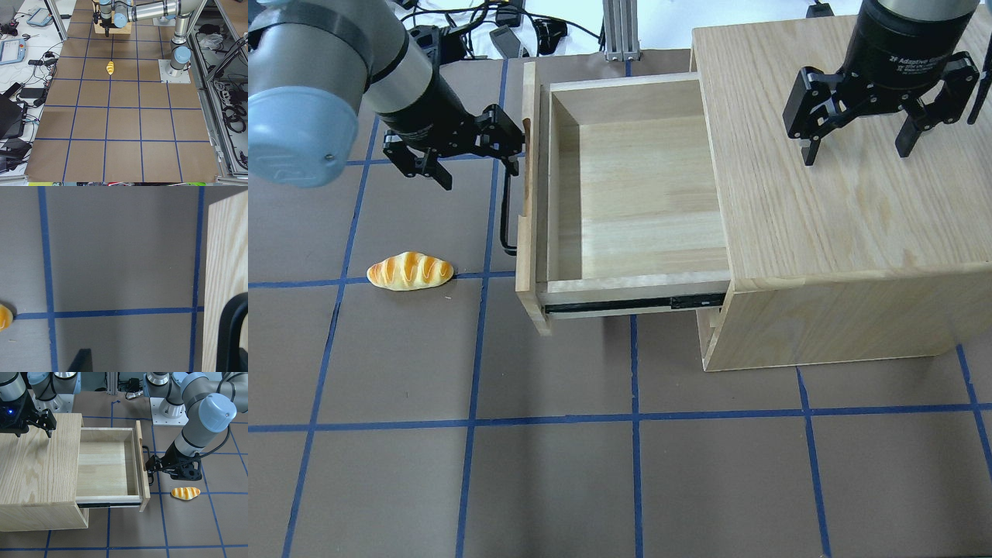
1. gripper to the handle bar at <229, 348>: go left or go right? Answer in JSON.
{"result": "right"}
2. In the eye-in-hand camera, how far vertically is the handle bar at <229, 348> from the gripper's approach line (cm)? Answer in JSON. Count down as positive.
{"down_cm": -1.7}
